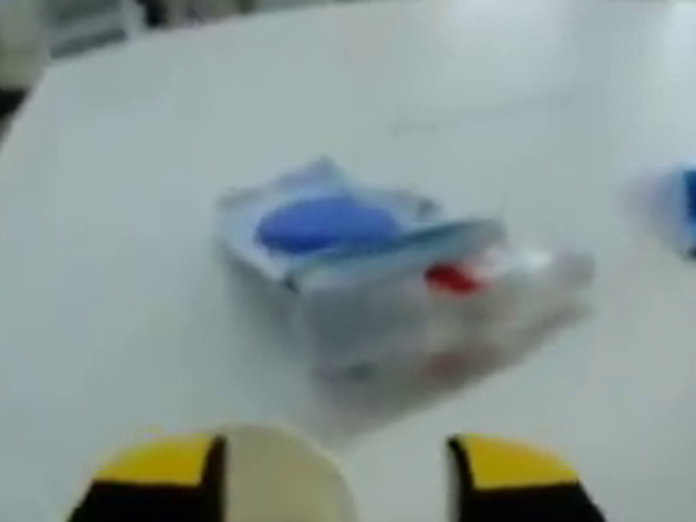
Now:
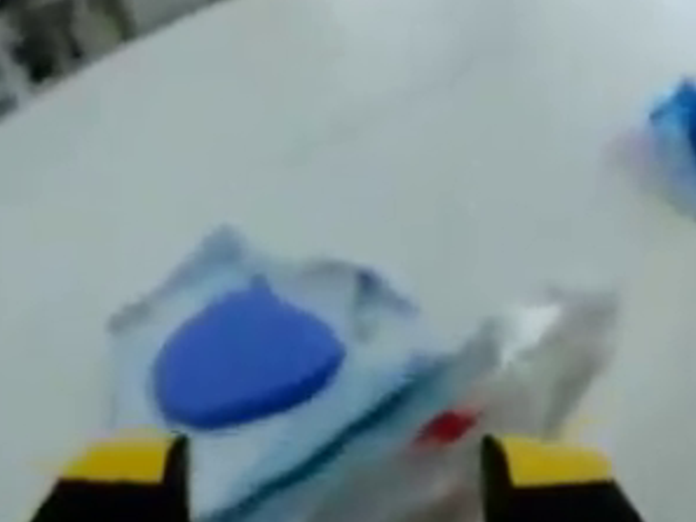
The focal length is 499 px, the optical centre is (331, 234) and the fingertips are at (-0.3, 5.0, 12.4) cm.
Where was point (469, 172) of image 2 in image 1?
[518, 176]
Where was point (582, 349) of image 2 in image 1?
[560, 302]
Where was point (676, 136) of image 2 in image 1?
[678, 191]
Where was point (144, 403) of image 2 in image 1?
[247, 243]
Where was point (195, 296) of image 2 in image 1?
[291, 195]
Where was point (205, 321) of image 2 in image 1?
[302, 203]
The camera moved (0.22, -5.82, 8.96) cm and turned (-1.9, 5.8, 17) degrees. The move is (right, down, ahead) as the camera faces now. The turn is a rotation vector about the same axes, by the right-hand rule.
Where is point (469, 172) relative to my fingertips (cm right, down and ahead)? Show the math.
Match in image 1: (518, 176)
Lens distortion: too large to triangulate
Estimated depth ≈ 31.8 cm
Right of the camera ≈ 9.1 cm
Down from the camera ≈ -4.1 cm
From the fingertips = (right, down, depth) − fingertips = (9.1, -4.1, 31.8) − (-0.3, 5.0, 12.4) = (9.4, -9.1, 19.4) cm
Between the fingers? no
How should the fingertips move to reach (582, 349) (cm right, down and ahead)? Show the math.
Match in image 1: (560, 302)
Lens distortion: too large to triangulate
Estimated depth ≈ 19.8 cm
Right of the camera ≈ 11.2 cm
Down from the camera ≈ 5.1 cm
From the fingertips = (right, down, depth) − fingertips = (11.2, 5.1, 19.8) − (-0.3, 5.0, 12.4) = (11.5, 0.1, 7.4) cm
Between the fingers? no
